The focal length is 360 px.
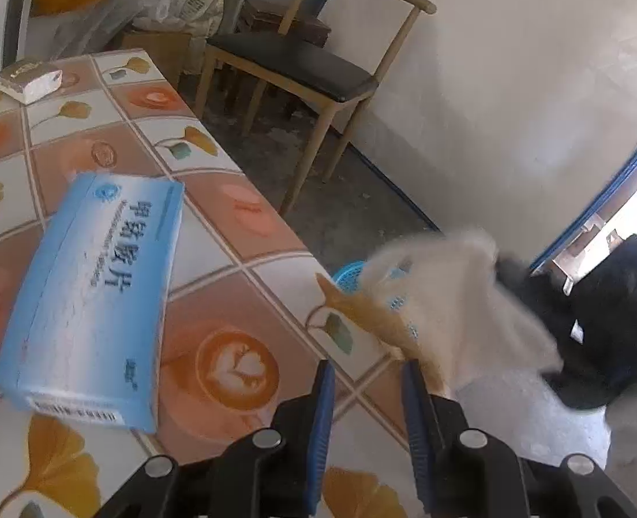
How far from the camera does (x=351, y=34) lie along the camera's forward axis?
4.289 feet

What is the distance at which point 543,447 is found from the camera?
0.765 meters

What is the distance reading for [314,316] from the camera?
20.2 cm

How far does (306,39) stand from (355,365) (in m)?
1.259

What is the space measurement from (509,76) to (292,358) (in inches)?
46.46

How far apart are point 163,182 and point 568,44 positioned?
120.9cm

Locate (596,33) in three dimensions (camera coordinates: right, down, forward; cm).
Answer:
(81.7, -74.1, 67.4)

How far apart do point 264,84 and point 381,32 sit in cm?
54.7

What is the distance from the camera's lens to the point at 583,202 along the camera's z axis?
0.874 meters

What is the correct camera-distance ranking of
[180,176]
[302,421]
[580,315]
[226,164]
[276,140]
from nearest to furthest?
[302,421] → [580,315] → [180,176] → [226,164] → [276,140]

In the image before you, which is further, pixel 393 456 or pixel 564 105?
pixel 564 105

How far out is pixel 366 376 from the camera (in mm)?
185

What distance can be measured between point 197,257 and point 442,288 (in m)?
0.136

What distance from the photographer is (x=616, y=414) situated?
0.453 ft

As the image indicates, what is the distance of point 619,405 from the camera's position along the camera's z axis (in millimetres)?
139

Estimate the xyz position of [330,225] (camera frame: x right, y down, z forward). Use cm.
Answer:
(3.5, -10.1, 107.1)

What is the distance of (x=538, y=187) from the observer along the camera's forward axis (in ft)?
3.179

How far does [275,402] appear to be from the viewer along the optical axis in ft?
0.508

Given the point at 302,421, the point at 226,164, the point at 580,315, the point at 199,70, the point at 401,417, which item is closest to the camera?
the point at 302,421

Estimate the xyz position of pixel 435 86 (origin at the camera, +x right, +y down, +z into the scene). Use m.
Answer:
(0.401, -0.631, 1.121)

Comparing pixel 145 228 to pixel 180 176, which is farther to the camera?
pixel 180 176

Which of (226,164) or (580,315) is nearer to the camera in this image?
(580,315)

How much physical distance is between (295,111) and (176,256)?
1.473m
